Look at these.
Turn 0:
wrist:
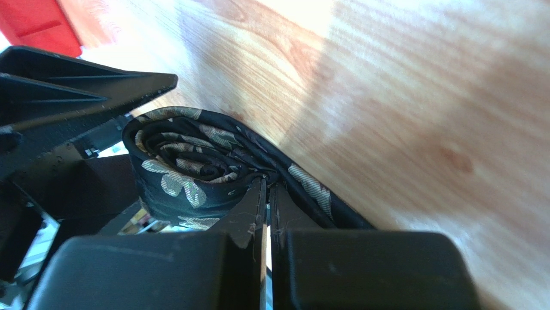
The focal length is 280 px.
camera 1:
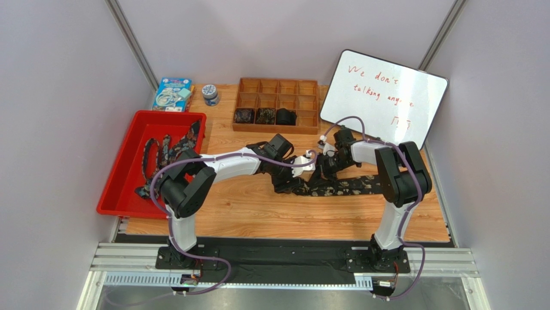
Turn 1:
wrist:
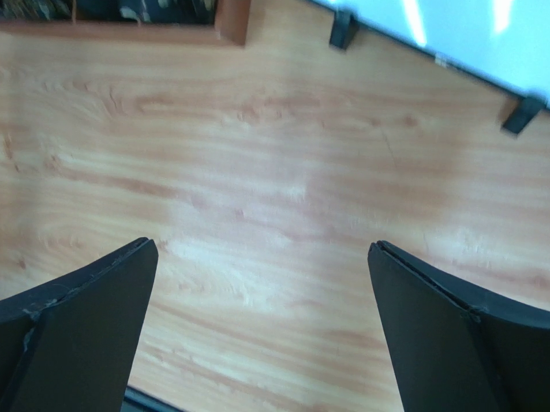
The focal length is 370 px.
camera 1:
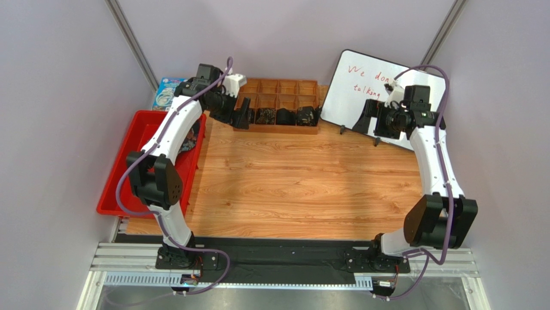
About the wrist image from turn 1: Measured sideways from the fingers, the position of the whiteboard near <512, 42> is 0.171 m right.
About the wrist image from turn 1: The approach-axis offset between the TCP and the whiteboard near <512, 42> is 0.162 m.
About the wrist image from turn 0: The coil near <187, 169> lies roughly 0.044 m from the fingertips.
